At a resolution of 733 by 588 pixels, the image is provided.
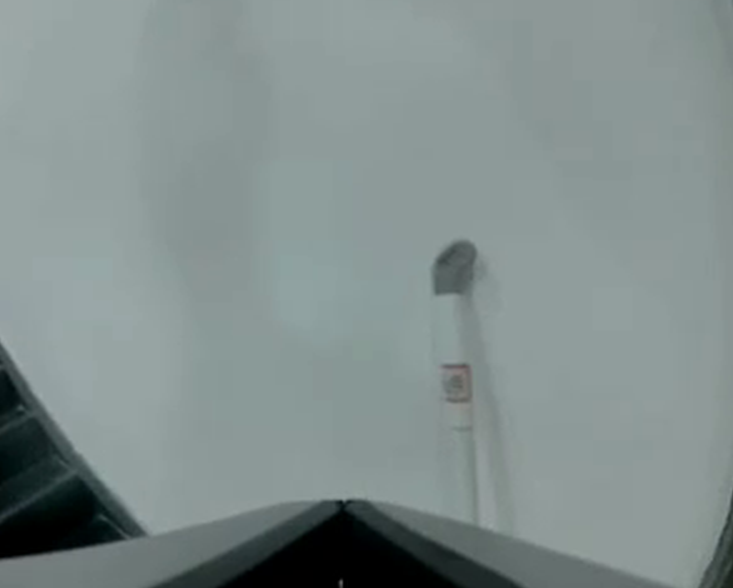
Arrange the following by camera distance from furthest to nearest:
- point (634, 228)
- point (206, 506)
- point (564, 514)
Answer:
point (206, 506) > point (564, 514) > point (634, 228)

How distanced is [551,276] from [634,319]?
0.235 ft

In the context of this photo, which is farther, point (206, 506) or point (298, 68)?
point (206, 506)

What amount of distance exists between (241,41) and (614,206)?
1.176 feet

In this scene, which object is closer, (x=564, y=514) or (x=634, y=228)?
(x=634, y=228)

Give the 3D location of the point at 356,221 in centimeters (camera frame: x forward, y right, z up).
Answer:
(32.5, -0.9, 6.3)

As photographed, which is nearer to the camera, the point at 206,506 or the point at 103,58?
the point at 103,58

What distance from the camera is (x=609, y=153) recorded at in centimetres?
23.3

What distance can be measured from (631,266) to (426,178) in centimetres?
16.8

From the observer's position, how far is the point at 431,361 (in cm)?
33.2

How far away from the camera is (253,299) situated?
39.4 centimetres

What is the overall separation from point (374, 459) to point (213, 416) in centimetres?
23.8

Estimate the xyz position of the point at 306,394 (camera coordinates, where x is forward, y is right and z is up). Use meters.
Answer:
(0.399, -0.065, -0.109)

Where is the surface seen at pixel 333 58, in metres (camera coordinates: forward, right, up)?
(0.294, -0.026, 0.201)

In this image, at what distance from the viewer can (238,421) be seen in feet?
1.498

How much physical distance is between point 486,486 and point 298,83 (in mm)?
416

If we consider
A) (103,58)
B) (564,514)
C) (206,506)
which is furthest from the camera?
(206,506)

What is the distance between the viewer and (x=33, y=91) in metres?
0.481

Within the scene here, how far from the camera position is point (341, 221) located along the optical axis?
1.085 feet

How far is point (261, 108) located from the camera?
0.334 metres

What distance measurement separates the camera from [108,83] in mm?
409

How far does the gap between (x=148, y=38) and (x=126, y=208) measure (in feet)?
0.713

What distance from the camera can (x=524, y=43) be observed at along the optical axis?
236 millimetres
